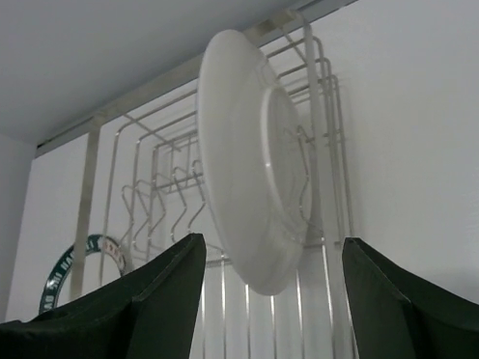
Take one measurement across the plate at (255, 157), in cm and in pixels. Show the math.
Physical span ≈ 18.2 cm
Edge pixels: (239, 33), (271, 294)
Span in the image = √((271 − 239)² + (294 − 33)²) = 263 px
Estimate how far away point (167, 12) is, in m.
0.519
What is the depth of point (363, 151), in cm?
37.3
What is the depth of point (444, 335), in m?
0.060
